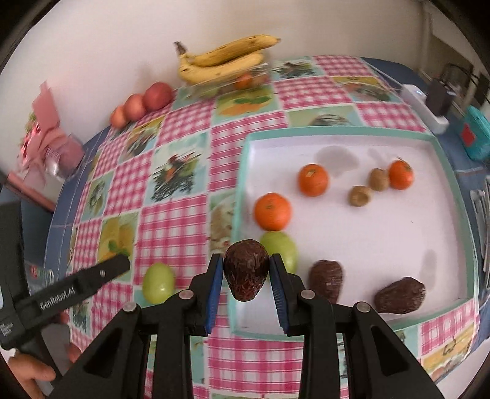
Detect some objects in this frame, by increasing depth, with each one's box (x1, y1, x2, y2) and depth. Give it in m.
green apple: [260, 231, 298, 274]; 0.164 m
green apple: [142, 263, 175, 304]; 0.186 m
yellow banana: [175, 42, 263, 84]; 0.285 m
clear plastic container: [182, 62, 271, 99]; 0.300 m
red apple: [143, 82, 172, 111]; 0.371 m
red apple: [124, 94, 146, 122]; 0.391 m
red apple: [110, 105, 128, 129]; 0.414 m

